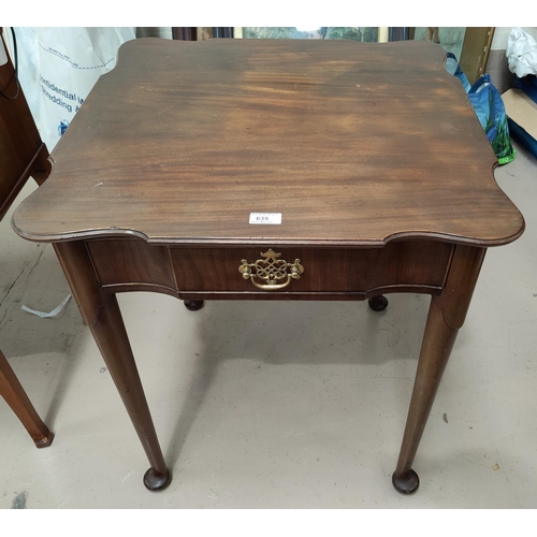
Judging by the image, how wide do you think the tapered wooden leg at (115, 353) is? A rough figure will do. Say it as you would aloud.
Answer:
Five centimetres.
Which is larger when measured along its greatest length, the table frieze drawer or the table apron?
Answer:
The table apron.
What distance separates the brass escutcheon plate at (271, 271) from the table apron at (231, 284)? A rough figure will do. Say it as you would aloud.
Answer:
Eight centimetres.
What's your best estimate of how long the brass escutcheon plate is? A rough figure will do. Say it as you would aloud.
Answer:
Ten centimetres.
